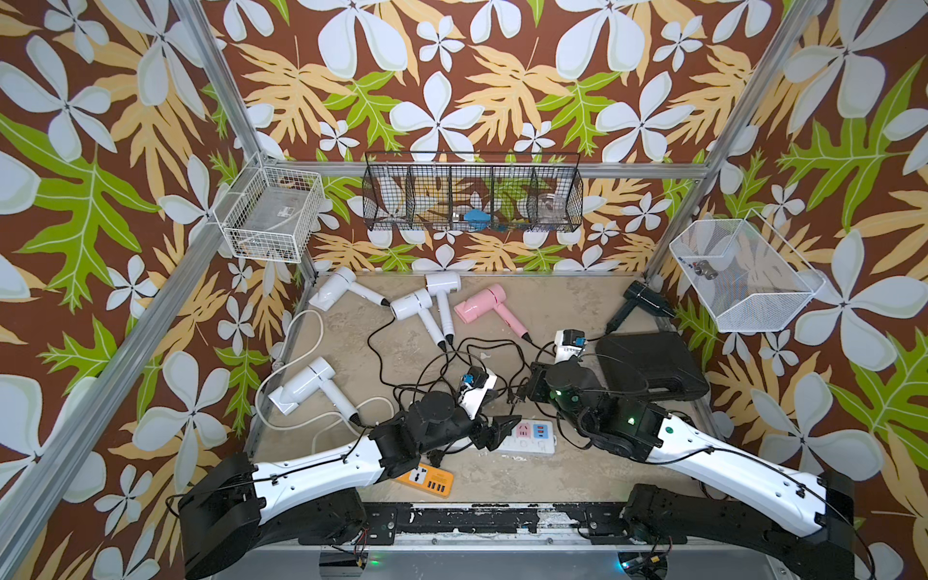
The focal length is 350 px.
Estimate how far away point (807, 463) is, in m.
0.68
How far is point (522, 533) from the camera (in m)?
0.75
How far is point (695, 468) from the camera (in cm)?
46.6
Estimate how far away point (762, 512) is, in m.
0.45
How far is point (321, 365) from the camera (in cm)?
94.3
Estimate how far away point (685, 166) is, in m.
0.96
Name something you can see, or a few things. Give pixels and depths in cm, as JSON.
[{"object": "black wire basket", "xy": [506, 192], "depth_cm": 99.5}, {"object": "metal clip in basket", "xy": [703, 267], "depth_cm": 87.4}, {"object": "white mesh basket", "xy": [746, 277], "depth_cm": 83.2}, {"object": "pink hair dryer", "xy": [490, 299], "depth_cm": 109.4}, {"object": "black plastic tool case", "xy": [648, 368], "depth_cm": 93.1}, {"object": "blue object in basket", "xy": [479, 219], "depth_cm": 96.0}]
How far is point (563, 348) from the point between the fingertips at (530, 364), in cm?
11.0
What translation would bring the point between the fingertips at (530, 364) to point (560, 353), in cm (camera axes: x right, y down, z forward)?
3.5, -3.5, -9.9
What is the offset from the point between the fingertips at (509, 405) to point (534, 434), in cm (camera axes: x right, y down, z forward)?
7.8, 10.4, 13.0
